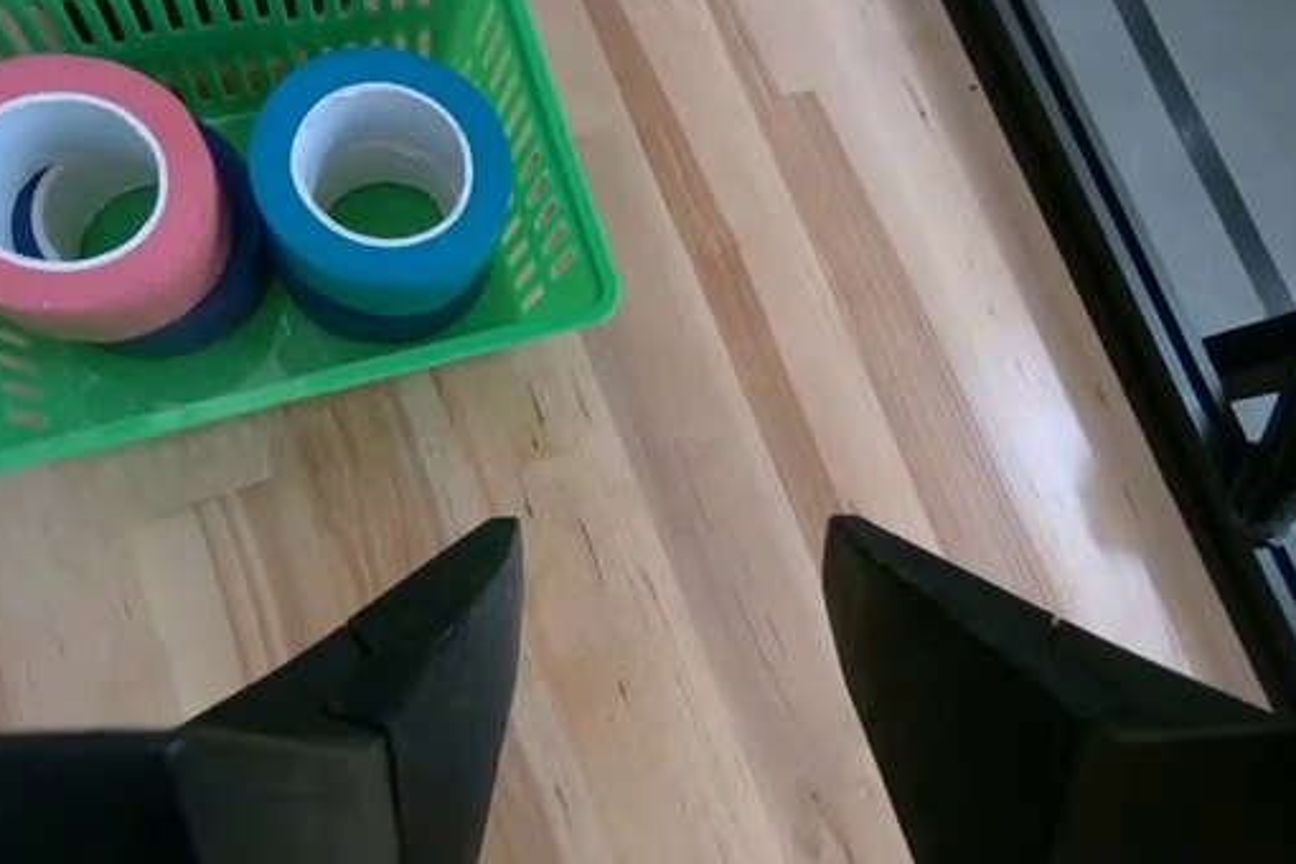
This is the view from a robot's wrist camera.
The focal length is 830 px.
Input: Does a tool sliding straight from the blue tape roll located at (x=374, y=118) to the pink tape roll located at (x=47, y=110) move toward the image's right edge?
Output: no
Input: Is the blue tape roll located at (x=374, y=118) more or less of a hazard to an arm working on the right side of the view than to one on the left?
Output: less
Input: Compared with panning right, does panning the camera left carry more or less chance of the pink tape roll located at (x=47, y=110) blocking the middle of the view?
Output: more
